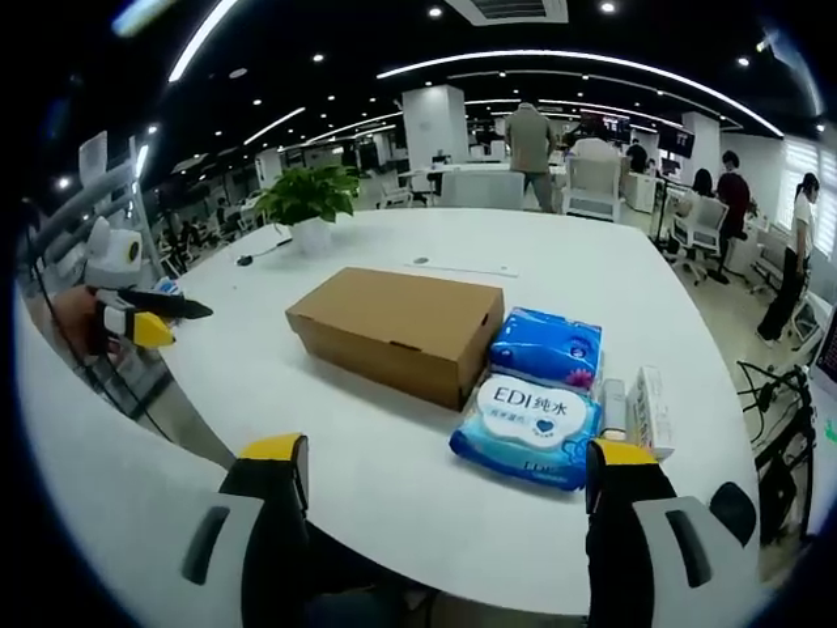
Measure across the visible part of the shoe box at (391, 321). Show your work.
Physical size ≈ 16.7 cm
Endpoints: (371, 379), (409, 274)
Size in the image = √((409 - 371)² + (379 - 274)²) = 112 px
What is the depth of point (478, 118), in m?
5.439
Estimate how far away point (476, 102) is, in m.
5.207
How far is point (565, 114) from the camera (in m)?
4.301
